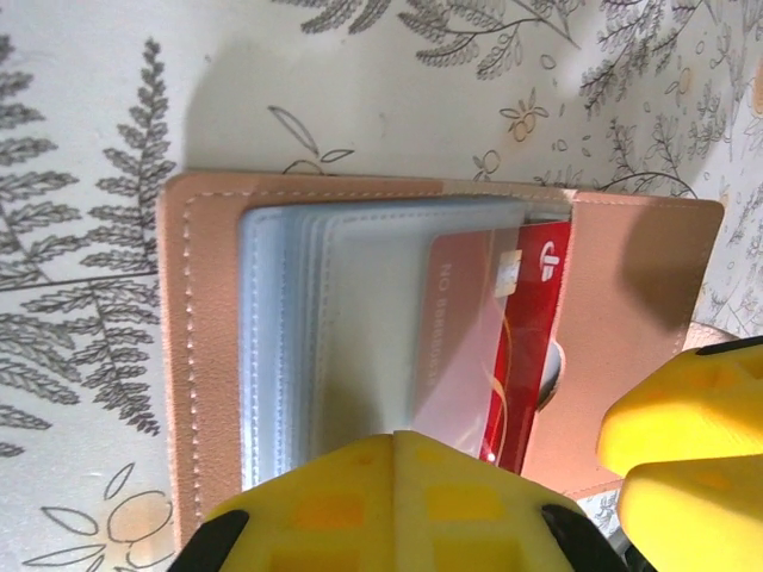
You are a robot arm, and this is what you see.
**I need to point straight at the tan cover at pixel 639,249. How much left/right, how much up/down? [cm]**
right: 7.7 centimeters / up: 2.0 centimeters

**How far are the tips of the gripper jaws from the red credit card at pixel 531,306? [cm]**
5.1 centimeters

**How far to go forward till I'm level with the tan cover? [cm]**
6.5 centimeters

